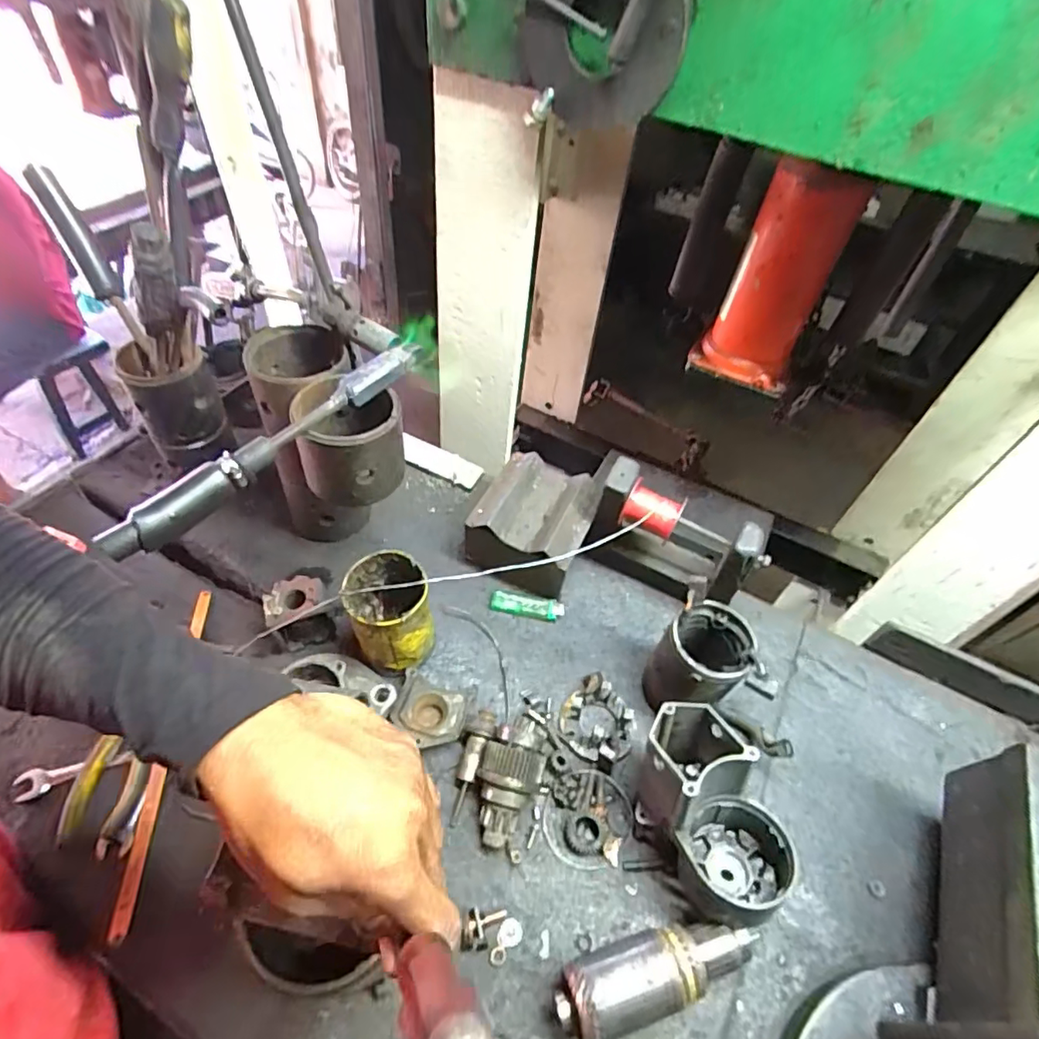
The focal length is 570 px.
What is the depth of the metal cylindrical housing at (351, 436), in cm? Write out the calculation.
Edge pixels: (338, 374), (338, 507)
Physical size: about 11.6 cm
Size in pixels = 507 - 374 = 133 px
Depth = focal length * physical size / size in pixels = 570 * 11.6 / 133 = 49.7 cm
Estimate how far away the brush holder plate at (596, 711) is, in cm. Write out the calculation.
Edge pixels: (598, 671), (598, 763)
Physical size: about 8.7 cm
Size in pixels = 763 - 671 = 92 px
Depth = focal length * physical size / size in pixels = 570 * 8.7 / 92 = 53.9 cm
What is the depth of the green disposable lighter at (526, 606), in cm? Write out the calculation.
Edge pixels: (489, 599), (564, 614)
Physical size: about 8.4 cm
Size in pixels = sqrt((564 - 489)^2 + (614 - 599)^2) = 76 px
Depth = focal length * physical size / size in pixels = 570 * 8.4 / 76 = 63.0 cm
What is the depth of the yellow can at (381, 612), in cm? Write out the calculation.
Edge pixels: (389, 550), (389, 672)
Physical size: about 11.6 cm
Size in pixels = 672 - 550 = 122 px
Depth = focal length * physical size / size in pixels = 570 * 11.6 / 122 = 54.2 cm
